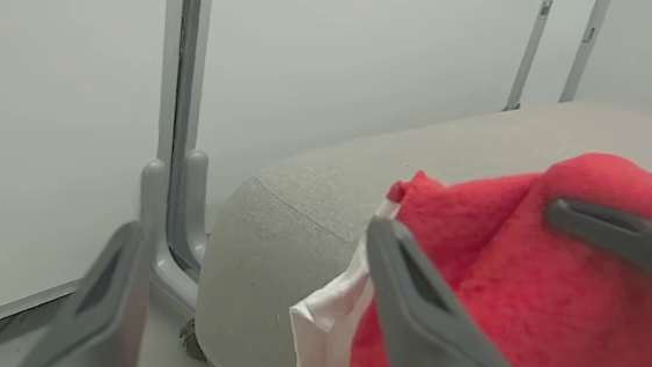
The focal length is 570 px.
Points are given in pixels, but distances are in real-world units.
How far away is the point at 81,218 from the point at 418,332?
2.488 feet

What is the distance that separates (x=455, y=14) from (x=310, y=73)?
415 millimetres

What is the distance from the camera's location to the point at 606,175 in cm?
19.8

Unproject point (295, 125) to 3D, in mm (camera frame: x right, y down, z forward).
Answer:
(-53, -103, 1011)

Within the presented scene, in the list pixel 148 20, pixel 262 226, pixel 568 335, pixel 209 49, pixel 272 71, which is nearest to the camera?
pixel 568 335

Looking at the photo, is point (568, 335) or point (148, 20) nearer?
point (568, 335)

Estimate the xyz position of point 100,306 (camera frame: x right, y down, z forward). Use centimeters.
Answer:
(-3.4, 1.9, 8.3)

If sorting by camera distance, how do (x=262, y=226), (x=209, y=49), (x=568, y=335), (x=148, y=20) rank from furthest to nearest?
1. (x=209, y=49)
2. (x=148, y=20)
3. (x=262, y=226)
4. (x=568, y=335)

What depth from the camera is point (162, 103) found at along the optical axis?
0.778m

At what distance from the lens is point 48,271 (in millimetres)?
739

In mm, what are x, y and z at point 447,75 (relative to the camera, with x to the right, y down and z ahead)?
(274, -243, 1308)

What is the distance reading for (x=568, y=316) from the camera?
195mm

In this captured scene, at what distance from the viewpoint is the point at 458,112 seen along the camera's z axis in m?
1.414

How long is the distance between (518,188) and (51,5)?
58.1 centimetres

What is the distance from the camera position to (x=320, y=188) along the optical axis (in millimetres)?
571

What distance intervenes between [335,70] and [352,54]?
1.82 inches

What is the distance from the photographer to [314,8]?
91.7cm

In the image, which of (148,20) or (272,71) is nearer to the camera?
(148,20)

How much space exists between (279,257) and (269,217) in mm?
47

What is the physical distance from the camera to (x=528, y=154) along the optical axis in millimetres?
703

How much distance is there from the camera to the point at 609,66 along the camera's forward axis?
1426mm

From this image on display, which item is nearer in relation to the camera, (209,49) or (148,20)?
(148,20)

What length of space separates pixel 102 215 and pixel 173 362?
231 mm
